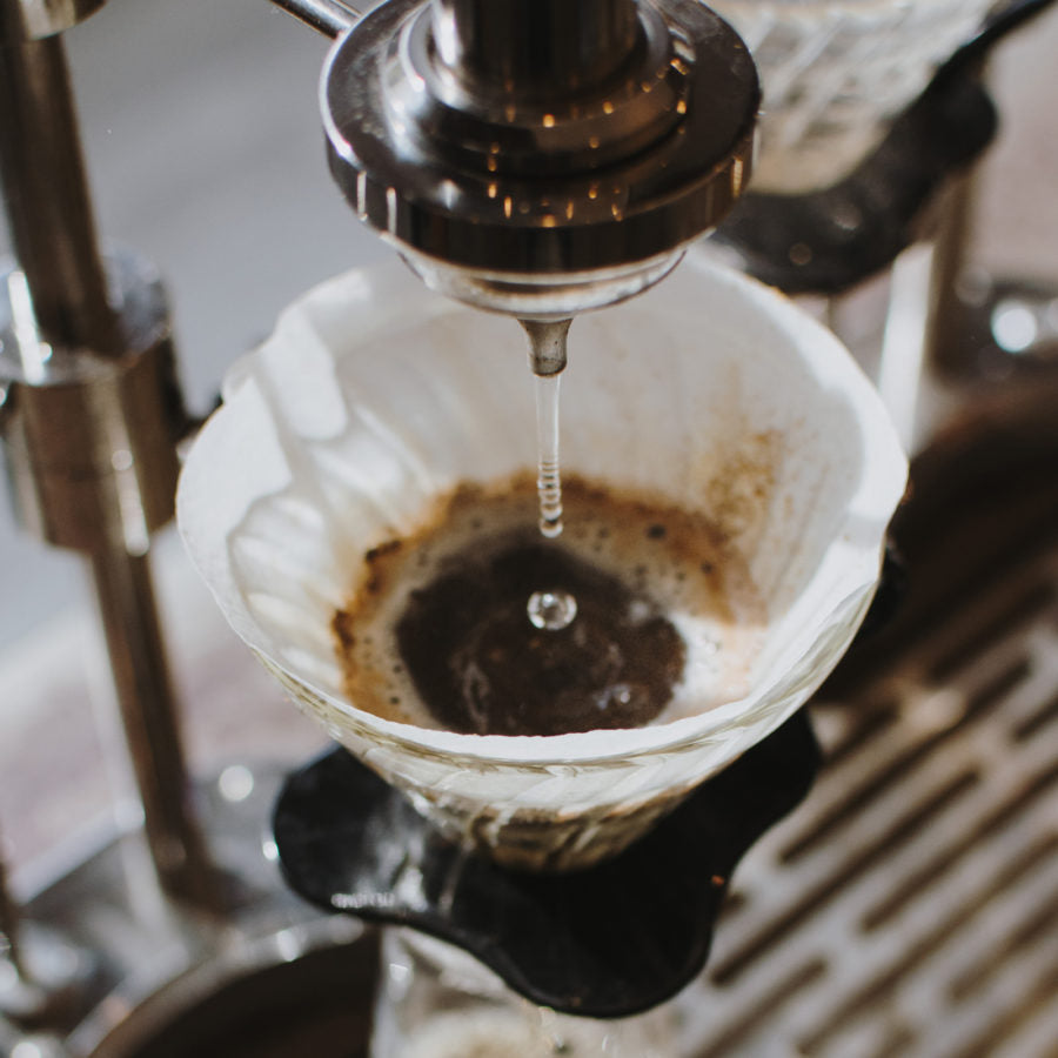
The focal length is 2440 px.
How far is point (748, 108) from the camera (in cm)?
31.9
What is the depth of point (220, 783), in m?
0.607
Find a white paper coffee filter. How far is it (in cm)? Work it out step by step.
Pixel: (624, 424)
Edges: (183, 513), (889, 513)
Apparent size = 889 - 183 = 706 px
Physical size ≈ 11.5 cm
Distance from the camera = focal length × physical size / apparent size = 2440 × 11.5 / 706 = 39.7 cm
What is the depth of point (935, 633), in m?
0.628
